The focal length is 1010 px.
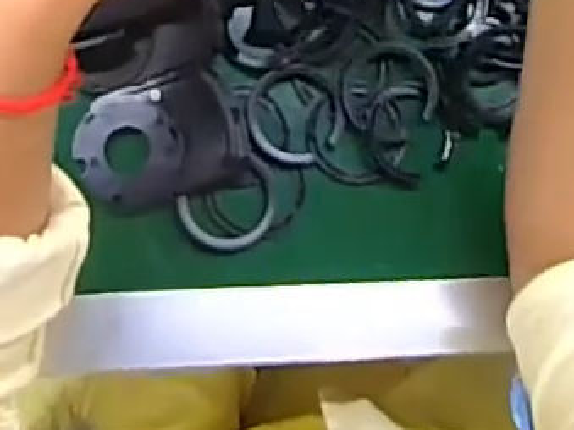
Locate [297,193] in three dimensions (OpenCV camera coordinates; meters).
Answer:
(0.005, -0.011, 0.517)

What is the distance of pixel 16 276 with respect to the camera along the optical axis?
376 millimetres

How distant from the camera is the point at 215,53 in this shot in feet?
1.662

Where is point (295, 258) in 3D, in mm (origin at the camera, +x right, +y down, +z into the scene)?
(4, 22, 516)

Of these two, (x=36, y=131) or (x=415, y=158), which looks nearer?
(x=36, y=131)

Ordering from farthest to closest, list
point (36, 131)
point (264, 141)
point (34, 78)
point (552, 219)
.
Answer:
point (264, 141) > point (552, 219) > point (36, 131) > point (34, 78)

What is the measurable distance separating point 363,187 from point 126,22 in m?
0.145

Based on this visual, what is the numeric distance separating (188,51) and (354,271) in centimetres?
13.9

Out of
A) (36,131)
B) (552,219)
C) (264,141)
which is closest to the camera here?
(36,131)

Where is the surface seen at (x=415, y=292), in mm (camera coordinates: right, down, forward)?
(78, 47, 615)

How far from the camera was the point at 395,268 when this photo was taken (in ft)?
1.707

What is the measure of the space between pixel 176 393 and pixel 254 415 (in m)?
0.132

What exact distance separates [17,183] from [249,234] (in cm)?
16.2

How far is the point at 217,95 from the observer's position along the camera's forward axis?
1.625ft

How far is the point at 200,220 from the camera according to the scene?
1.649ft

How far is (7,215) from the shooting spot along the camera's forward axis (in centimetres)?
37.1

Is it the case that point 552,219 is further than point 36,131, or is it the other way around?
point 552,219

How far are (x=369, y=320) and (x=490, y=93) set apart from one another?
164mm

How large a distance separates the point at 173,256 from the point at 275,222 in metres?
0.054

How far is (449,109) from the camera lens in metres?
0.524

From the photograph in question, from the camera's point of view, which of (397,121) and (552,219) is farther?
(397,121)

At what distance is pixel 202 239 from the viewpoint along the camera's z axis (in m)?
0.503

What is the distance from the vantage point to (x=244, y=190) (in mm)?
511
